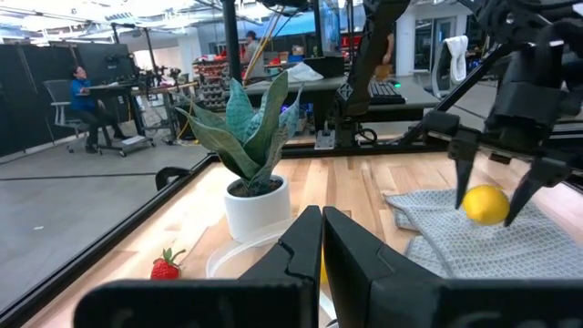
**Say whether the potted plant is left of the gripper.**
Yes

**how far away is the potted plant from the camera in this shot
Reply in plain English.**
I'd say 404 millimeters.

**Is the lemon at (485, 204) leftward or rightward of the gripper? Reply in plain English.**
The lemon at (485, 204)? right.

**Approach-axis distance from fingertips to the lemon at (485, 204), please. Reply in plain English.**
Something like 186 millimeters.

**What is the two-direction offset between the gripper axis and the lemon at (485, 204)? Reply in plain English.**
Move 194 millimeters to the right and 89 millimeters down.

